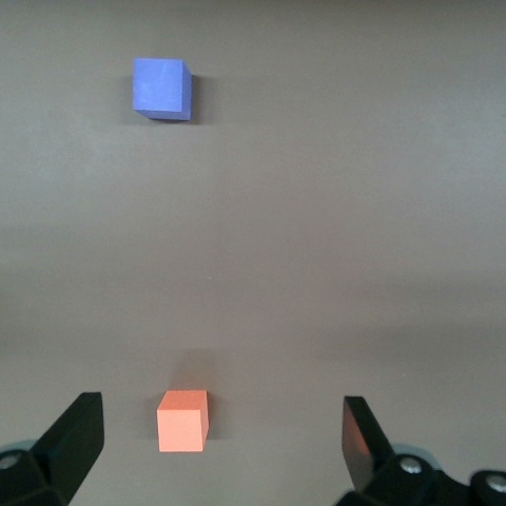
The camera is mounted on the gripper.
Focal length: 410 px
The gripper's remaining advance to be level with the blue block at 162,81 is 35.4 cm.
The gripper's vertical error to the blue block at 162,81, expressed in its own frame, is 22.9 cm up.
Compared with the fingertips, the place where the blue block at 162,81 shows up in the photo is higher.
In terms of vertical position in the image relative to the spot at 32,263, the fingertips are further down.
